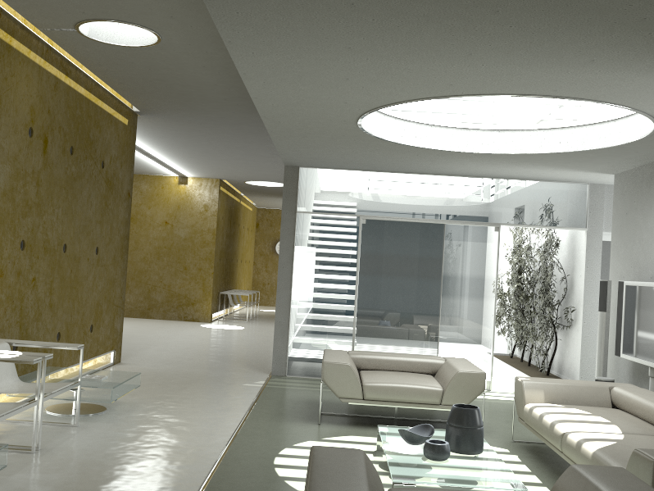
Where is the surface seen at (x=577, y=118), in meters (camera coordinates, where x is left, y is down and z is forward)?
(-2.37, -1.20, 6.93)

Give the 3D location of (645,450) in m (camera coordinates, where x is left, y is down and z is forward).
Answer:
(-1.65, 1.06, 3.80)

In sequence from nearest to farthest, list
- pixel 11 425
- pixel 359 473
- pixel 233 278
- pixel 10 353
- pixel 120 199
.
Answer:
pixel 359 473 < pixel 10 353 < pixel 11 425 < pixel 120 199 < pixel 233 278

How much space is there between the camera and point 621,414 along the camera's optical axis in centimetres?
566

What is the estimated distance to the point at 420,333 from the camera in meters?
9.26

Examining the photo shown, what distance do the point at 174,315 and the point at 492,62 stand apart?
43.3 ft

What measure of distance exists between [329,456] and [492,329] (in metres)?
6.36

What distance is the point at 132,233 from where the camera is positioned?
16.5m

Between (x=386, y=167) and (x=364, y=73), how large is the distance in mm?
4294

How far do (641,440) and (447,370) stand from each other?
2347 millimetres

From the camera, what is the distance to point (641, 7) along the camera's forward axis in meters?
3.38

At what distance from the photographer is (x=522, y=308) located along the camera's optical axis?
1110cm

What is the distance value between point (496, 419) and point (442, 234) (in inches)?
107

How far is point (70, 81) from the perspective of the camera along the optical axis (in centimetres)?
724

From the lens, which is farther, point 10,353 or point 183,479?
point 10,353

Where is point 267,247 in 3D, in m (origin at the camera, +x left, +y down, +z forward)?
(2.01, 0.06, 24.46)

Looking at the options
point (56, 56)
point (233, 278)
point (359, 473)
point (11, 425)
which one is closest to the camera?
point (359, 473)

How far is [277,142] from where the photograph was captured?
7.62 m

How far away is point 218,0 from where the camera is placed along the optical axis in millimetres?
3577

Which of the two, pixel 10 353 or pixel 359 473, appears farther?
pixel 10 353

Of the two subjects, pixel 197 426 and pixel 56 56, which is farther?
pixel 56 56

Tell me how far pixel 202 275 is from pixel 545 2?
13.8 metres

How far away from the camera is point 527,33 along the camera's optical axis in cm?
381
